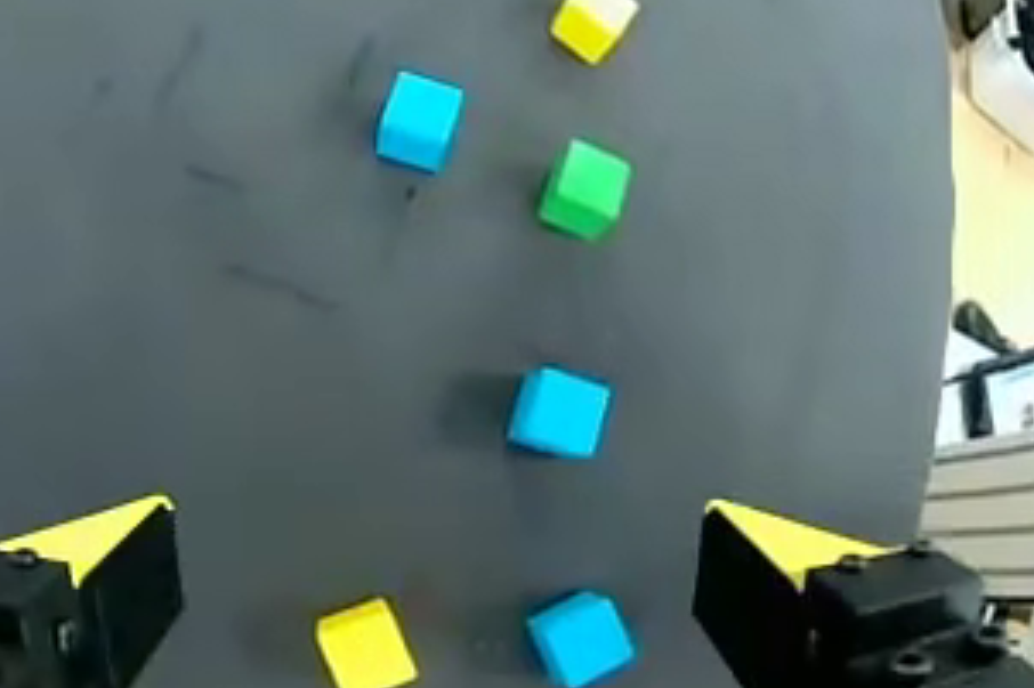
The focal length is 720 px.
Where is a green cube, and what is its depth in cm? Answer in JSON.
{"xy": [583, 200], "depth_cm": 31.3}
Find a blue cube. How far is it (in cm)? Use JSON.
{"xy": [583, 641], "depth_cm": 25.2}
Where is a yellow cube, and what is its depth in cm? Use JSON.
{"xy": [361, 641], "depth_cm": 24.1}
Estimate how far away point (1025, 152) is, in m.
1.469
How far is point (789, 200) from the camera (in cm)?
37.0
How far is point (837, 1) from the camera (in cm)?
43.4
